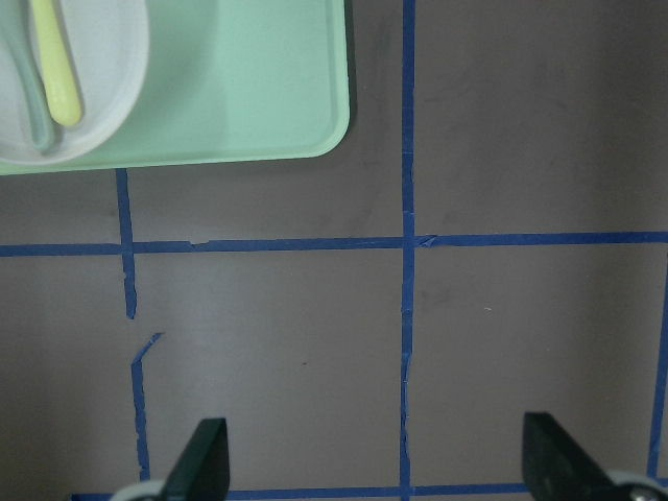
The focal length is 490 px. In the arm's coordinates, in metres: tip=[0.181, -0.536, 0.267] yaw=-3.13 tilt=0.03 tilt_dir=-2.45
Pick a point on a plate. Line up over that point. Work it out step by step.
Plate: at (108, 31)
Going straight down, the gripper lands at: (345, 291)
Gap right in the picture ≈ -0.186 m
Gap up in the picture ≈ 0.219 m
Picture right, in the arm's axes = (cos(yaw), sin(yaw)) = (cos(-3.13), sin(-3.13)) = (-1.000, -0.012)
Picture up, in the arm's axes = (-sin(yaw), cos(yaw)) = (0.012, -1.000)
Move = gap right · picture right + gap up · picture up = -0.186 · (-1.000, -0.012) + 0.219 · (0.012, -1.000) = (0.189, -0.217) m
Goal = tip + move = (0.181, -0.536) + (0.189, -0.217) = (0.370, -0.753) m
Length of the move = √(0.189² + (-0.217)²) = 0.288 m
Lined up to begin with (within 0.02 m)? 0.288 ≥ 0.02, so no
